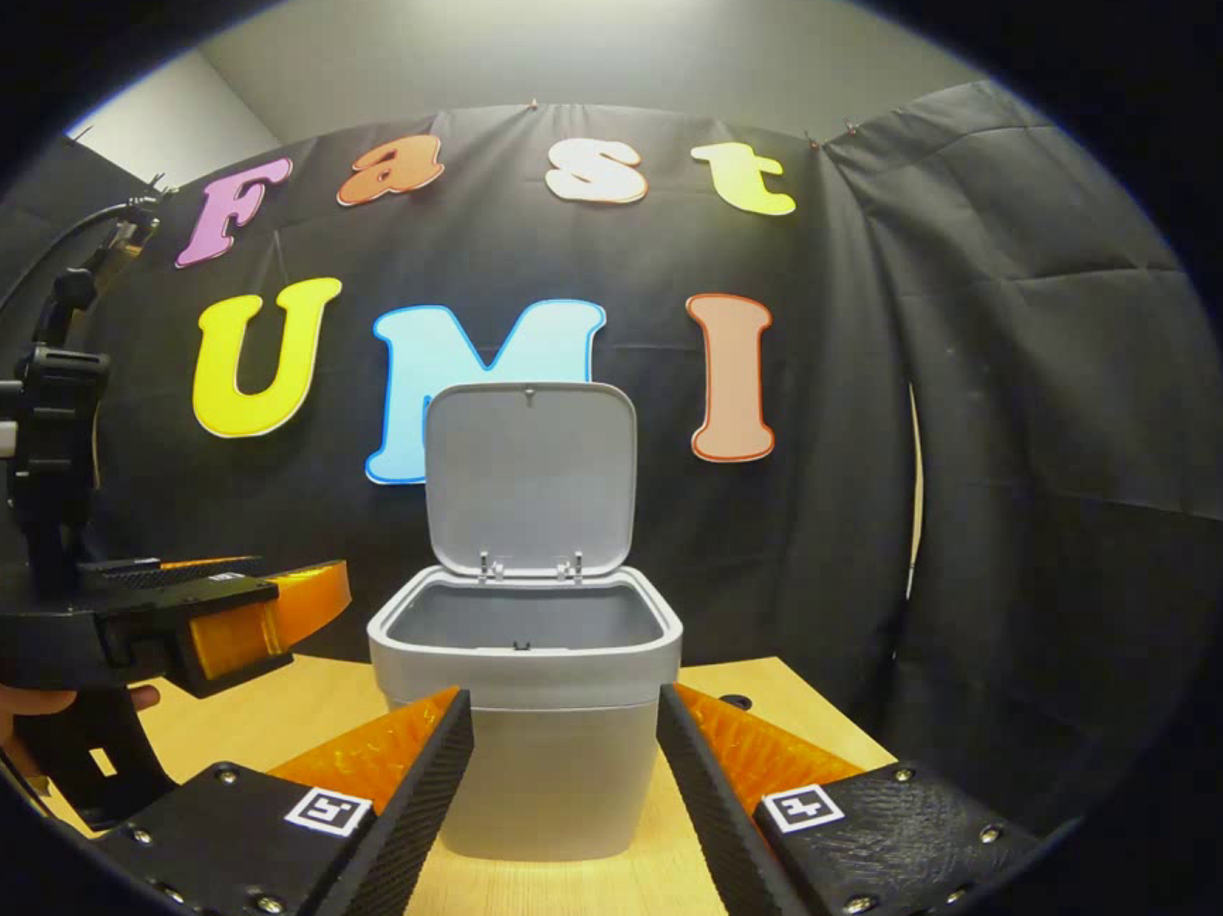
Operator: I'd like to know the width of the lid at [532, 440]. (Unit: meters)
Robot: It measures about 0.185 m.
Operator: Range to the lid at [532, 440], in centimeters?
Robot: Somewhere near 38.0 cm.
